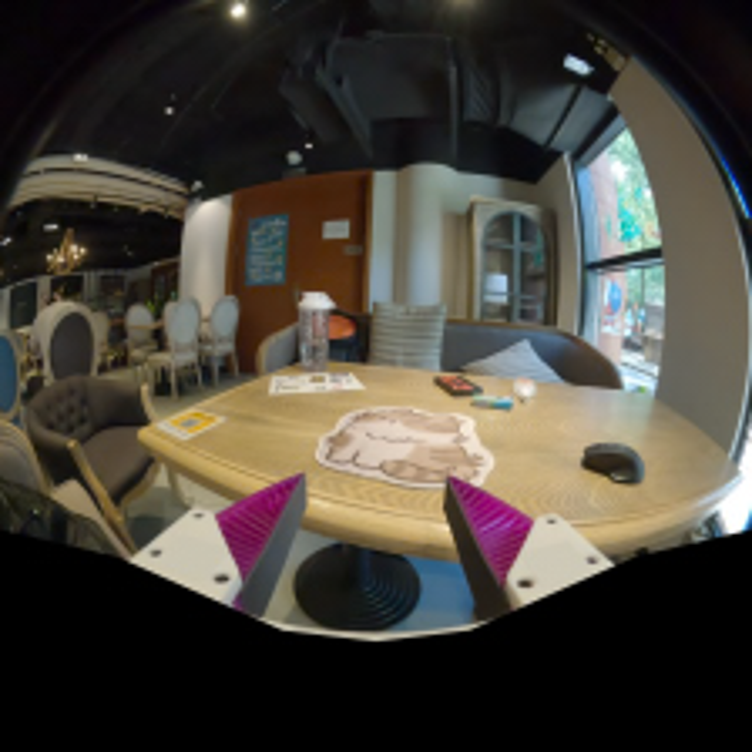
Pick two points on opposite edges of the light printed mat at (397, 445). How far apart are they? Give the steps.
Actual size ≈ 24.2 cm
Opposite edges: (328, 436), (492, 458)
Size in pixels = √((492 - 328)² + (458 - 436)²) = 165 px
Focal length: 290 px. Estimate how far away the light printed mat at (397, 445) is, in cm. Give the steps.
Depth = focal length · actual size / size in pixels = 290 · 24.2 / 165 = 42.5 cm
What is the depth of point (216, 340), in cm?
305.9
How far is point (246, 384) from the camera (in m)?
0.681
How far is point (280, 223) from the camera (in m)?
3.074
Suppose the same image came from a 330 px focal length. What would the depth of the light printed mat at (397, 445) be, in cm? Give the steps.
Depth = focal length · actual size / size in pixels = 330 · 24.2 / 165 = 48.4 cm
